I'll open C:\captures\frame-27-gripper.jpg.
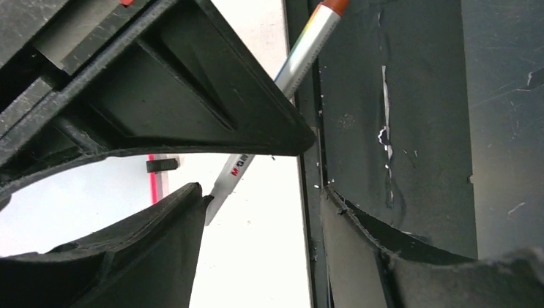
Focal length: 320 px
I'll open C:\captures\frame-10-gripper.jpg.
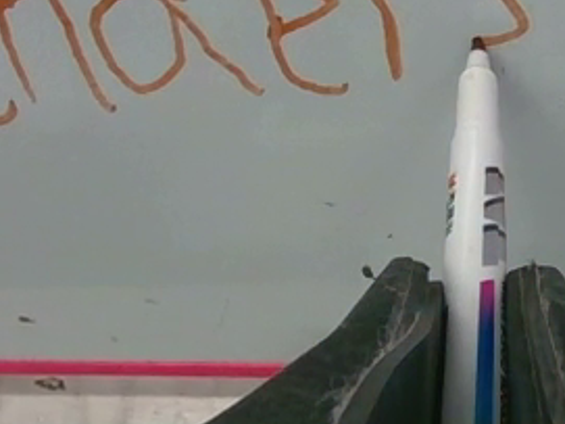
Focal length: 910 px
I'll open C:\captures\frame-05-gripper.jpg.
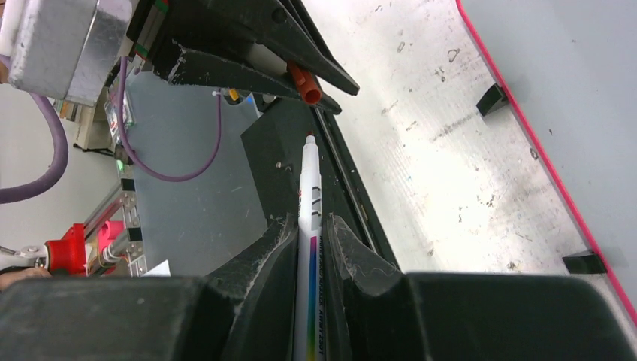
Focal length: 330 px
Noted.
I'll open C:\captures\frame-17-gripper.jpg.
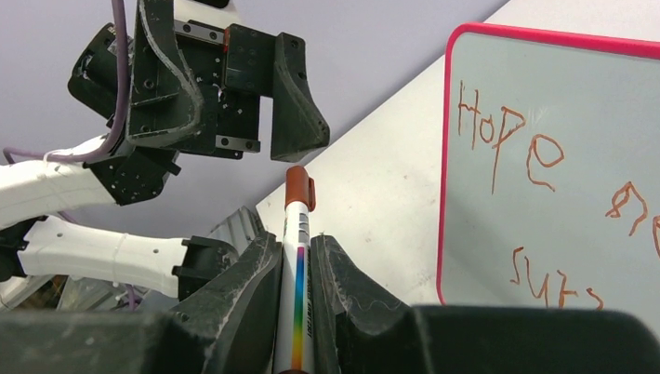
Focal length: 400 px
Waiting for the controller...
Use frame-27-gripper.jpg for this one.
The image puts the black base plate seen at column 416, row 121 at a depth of 29.6cm.
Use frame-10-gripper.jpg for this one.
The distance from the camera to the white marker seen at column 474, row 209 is 14.2cm.
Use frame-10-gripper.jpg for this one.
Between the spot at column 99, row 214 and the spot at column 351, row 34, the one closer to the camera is the spot at column 351, row 34.
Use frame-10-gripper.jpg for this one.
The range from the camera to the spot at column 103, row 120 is 23.3cm.
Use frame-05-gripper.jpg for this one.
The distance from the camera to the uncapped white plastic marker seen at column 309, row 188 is 14.7cm.
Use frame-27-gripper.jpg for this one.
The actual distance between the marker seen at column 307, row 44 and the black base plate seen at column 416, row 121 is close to 20.9cm.
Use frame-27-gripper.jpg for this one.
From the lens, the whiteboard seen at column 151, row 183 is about 36.0cm away.
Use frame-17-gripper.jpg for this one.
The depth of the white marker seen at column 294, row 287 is 11.5cm.
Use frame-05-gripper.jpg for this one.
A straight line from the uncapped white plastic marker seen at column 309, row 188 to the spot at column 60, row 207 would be 254.5cm long.
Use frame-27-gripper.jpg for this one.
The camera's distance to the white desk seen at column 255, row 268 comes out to 34.7cm.
